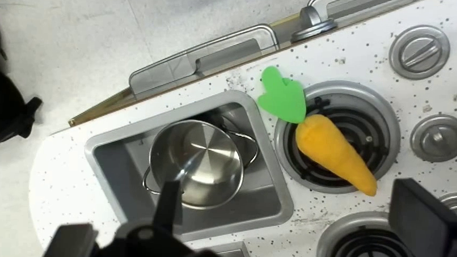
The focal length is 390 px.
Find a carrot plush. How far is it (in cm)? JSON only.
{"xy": [323, 145], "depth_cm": 39.3}
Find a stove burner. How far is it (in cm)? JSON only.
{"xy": [361, 130], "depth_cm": 40.7}
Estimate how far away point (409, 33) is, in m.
0.368
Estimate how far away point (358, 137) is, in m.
0.410
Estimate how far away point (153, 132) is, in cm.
55.7
